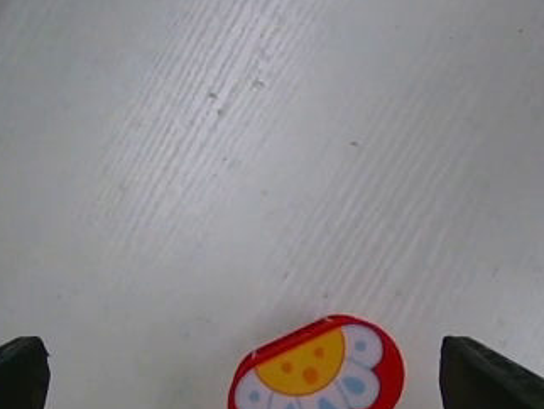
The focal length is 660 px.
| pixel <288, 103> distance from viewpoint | 266 millimetres |
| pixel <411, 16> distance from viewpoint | 270 millimetres |
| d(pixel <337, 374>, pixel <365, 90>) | 113 millimetres |
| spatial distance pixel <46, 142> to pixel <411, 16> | 152 millimetres |
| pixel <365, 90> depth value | 266 millimetres |
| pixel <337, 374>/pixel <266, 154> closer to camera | pixel <337, 374> |
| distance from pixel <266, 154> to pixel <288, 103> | 22 millimetres |
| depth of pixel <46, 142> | 263 millimetres |
